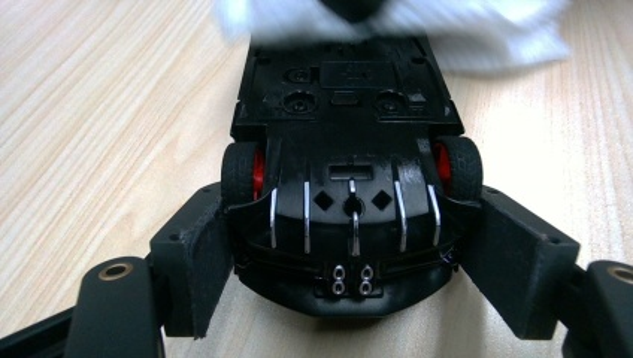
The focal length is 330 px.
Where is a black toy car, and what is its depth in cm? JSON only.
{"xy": [353, 166], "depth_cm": 7.5}
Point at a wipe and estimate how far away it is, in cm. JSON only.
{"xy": [493, 36], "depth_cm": 13.3}
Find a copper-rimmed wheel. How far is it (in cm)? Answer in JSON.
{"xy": [456, 152], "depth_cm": 7.7}
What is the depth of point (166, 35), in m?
0.196
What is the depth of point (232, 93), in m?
0.161
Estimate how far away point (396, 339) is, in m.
0.099
